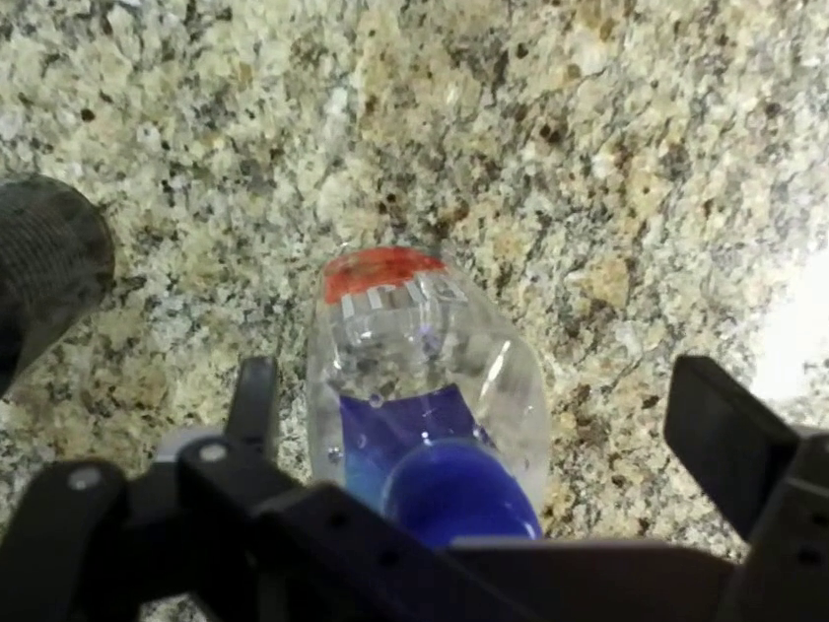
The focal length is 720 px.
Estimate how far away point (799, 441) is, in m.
0.124
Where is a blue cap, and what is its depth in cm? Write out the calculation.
Location: (454, 497)
Edges: (384, 499), (520, 487)
Apparent size = sqrt((520 - 384)^2 + (499 - 487)^2) = 137 px
Real size: about 2.7 cm
Distance = focal length * real size / apparent size = 720 * 2.7 / 137 = 14.2 cm
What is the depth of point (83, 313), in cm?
26.8
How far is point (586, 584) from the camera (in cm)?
9.0
